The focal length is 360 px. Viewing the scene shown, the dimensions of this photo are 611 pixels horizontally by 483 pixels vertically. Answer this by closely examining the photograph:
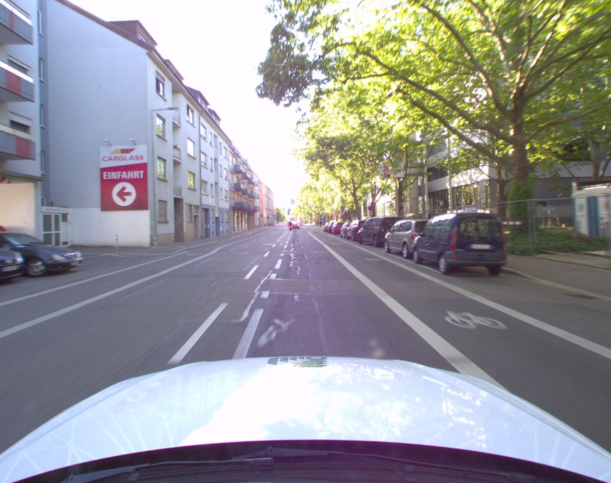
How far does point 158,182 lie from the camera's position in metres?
23.6

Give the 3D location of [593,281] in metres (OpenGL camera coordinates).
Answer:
(6.76, -0.90, -8.92)

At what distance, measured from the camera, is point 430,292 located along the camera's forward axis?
7729mm

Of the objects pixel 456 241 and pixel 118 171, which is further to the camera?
pixel 118 171

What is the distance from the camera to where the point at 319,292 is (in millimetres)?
7633

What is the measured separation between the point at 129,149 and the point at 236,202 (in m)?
31.8

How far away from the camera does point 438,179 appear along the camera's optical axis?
54067 millimetres

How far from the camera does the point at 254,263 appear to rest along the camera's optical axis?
12.8 m

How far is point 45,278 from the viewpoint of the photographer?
35.4ft

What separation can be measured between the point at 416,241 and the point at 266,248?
9.42 metres

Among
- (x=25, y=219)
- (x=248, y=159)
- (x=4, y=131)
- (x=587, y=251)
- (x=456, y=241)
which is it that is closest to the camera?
(x=456, y=241)

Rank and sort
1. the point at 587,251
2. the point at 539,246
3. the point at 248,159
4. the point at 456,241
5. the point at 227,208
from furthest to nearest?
the point at 248,159 → the point at 227,208 → the point at 539,246 → the point at 587,251 → the point at 456,241

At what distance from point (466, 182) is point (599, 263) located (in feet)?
123

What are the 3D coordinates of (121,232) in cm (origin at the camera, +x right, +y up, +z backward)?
(-1151, 57, -2230)

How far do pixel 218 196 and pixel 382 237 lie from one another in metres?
26.6

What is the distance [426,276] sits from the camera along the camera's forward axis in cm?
1000

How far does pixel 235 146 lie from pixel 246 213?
47.5 feet

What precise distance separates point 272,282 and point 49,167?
20.8 m

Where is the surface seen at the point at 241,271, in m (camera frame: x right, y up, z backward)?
(-1.97, -0.88, -11.03)

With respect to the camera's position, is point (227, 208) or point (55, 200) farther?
point (227, 208)

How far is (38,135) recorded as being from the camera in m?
19.3

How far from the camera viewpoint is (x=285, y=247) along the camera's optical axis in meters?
20.4

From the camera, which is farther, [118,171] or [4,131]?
[118,171]
